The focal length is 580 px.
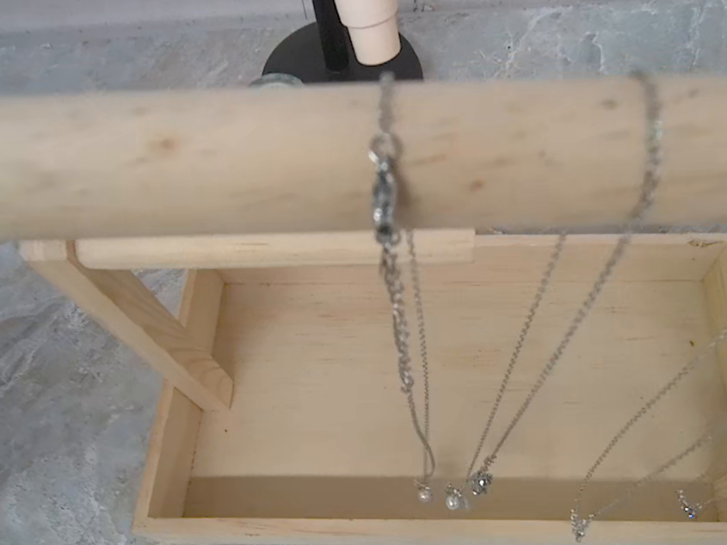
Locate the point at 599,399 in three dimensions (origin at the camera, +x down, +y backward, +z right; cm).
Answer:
(6.6, -30.0, 13.1)

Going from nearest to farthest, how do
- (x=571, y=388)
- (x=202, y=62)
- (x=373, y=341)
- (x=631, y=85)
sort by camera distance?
1. (x=631, y=85)
2. (x=571, y=388)
3. (x=373, y=341)
4. (x=202, y=62)

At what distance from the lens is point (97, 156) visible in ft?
0.30

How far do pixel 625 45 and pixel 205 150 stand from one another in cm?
42.8

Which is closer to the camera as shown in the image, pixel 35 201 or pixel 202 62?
pixel 35 201

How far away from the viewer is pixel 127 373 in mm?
356

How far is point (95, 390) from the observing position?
13.90 inches

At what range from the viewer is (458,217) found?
87mm

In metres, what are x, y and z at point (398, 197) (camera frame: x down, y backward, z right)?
(-0.010, -0.086, 0.006)

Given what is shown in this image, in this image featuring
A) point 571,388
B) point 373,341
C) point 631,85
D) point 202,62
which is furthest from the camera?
point 202,62

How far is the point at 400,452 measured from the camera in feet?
1.00

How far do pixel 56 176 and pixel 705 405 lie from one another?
313 mm

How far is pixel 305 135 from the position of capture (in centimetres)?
8.6

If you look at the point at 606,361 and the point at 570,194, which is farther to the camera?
the point at 606,361

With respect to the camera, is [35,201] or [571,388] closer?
[35,201]

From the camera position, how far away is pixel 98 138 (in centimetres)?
9.2

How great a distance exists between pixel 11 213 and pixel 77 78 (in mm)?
431

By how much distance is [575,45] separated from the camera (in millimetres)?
435

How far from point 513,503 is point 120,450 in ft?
0.71

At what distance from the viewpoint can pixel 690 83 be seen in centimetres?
7.9

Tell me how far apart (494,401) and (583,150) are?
0.25 m

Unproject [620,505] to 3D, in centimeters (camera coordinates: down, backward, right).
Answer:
(11.2, -27.2, 13.2)

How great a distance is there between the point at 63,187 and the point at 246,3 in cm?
45.0
